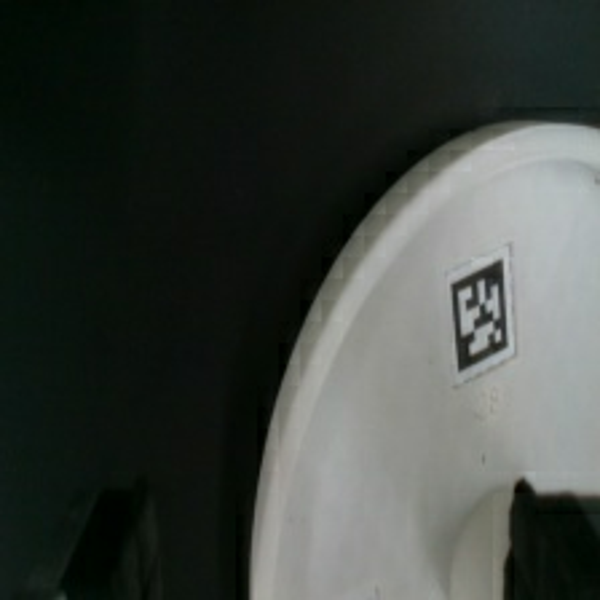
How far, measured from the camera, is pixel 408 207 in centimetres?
14.1

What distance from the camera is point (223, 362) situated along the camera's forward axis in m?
0.148

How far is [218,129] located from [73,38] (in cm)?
4.4

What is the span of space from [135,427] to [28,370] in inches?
1.37

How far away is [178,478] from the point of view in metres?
0.151

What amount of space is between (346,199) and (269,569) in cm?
7.7

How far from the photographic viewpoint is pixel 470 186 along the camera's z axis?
141 millimetres

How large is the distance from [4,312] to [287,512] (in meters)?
0.101

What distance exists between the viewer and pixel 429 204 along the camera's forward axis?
5.54 inches

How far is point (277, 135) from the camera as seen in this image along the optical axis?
0.141 m

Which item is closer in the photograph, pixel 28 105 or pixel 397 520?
pixel 28 105

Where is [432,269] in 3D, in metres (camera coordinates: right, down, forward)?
(0.046, -0.005, 0.152)

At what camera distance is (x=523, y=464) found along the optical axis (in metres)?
0.170

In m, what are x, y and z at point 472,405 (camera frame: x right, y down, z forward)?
(0.065, 0.024, 0.163)

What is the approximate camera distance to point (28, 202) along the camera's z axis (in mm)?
131

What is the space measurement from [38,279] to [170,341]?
41 mm

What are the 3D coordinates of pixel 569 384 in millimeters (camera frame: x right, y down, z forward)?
(105, 20, 168)

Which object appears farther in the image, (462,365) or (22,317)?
(462,365)

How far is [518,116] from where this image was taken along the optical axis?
0.503 feet

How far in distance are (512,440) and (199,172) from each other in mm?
132

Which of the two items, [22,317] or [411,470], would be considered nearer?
[22,317]
